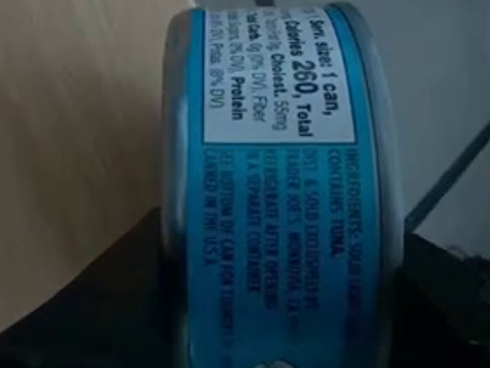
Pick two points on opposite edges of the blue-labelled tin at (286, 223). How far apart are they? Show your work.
Physical span ≈ 3.4 cm
Opposite edges: (163, 223), (401, 223)
Span in pixels = 401 - 163 = 238 px
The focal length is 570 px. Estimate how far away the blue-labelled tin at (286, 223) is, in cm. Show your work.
Distance from the camera = focal length × physical span / span in pixels = 570 × 3.4 / 238 = 8.1 cm
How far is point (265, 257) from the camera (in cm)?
7.7
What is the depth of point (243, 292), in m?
0.08
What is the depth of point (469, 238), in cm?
204.2
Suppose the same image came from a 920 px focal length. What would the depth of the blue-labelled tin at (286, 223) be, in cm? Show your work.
Distance from the camera = focal length × physical span / span in pixels = 920 × 3.4 / 238 = 13.1 cm
